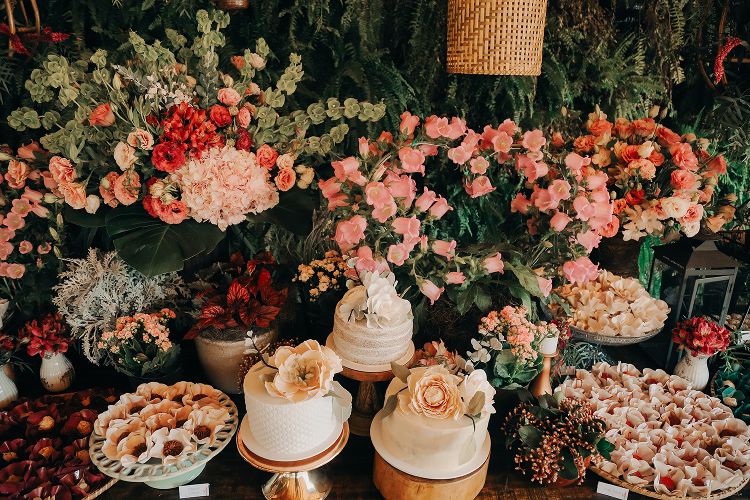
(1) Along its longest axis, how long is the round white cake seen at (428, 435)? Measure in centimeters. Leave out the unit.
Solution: 16.4
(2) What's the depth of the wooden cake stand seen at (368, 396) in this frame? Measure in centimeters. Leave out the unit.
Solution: 106.3
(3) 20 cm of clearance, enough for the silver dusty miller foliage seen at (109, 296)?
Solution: No
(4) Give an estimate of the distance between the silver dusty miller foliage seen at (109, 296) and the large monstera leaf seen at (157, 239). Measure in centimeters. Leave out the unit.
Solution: 22.5
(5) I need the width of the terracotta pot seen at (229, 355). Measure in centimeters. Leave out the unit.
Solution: 17.7
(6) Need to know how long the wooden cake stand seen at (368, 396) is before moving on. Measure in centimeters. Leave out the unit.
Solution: 20.8
